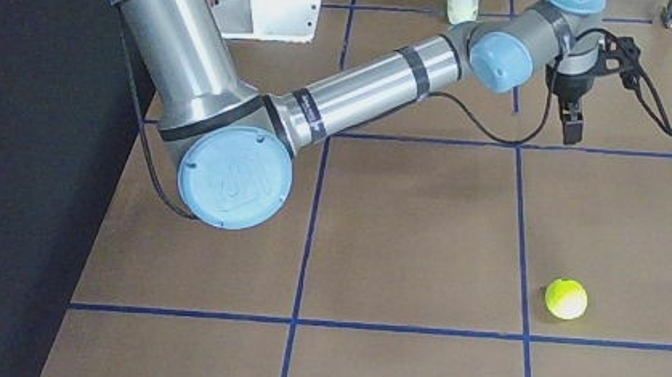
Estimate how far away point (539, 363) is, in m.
0.98
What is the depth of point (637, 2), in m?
1.50
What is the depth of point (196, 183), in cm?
60.4
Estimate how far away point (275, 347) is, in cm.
100.0
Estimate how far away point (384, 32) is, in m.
1.43
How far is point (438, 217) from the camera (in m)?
1.14
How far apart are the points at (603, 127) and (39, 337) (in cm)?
119.2
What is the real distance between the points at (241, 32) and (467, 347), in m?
0.89
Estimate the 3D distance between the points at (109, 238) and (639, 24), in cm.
126.8
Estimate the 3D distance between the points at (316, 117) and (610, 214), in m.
0.64
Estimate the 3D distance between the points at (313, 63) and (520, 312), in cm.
72.1
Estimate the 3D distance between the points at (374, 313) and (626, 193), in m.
0.55
